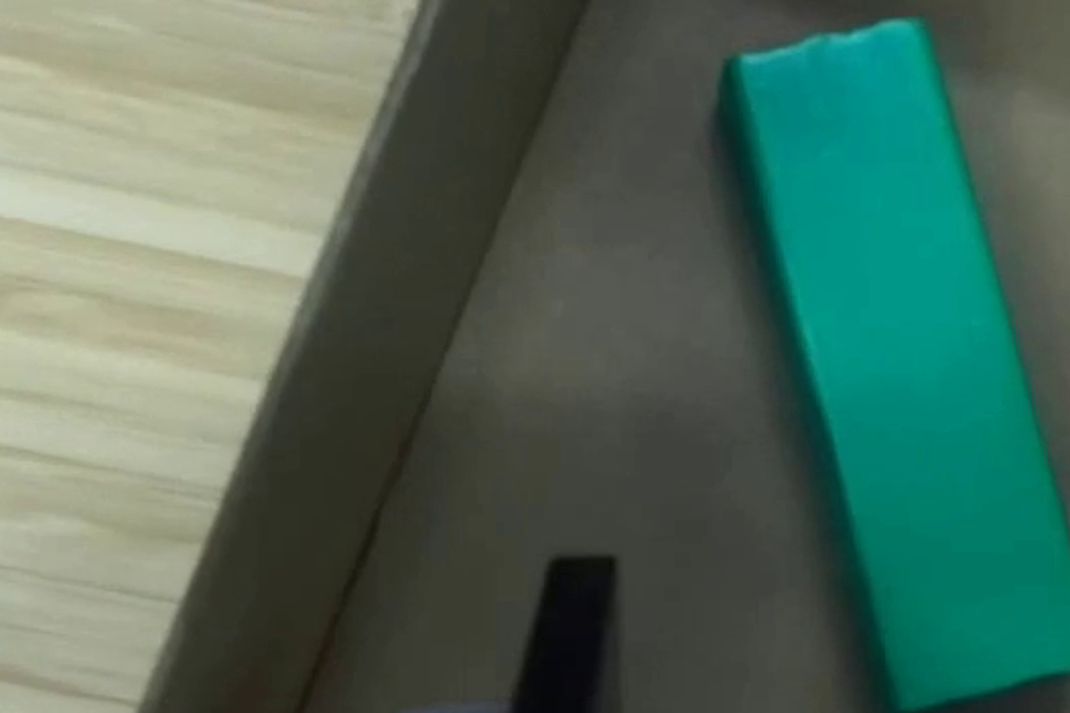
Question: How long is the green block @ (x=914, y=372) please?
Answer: 8.9 cm.

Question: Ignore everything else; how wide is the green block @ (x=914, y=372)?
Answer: 2.9 cm.

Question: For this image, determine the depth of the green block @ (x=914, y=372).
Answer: 19.3 cm.

